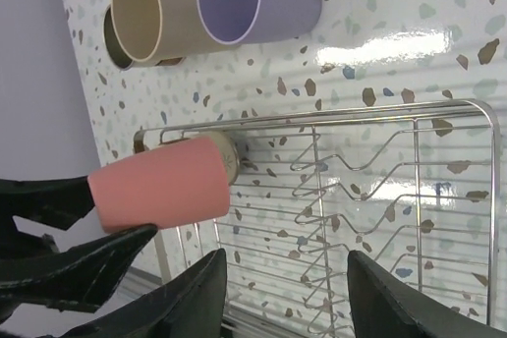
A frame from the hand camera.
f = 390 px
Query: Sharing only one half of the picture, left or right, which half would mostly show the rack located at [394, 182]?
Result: Right.
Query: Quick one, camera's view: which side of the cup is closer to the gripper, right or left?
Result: Right.
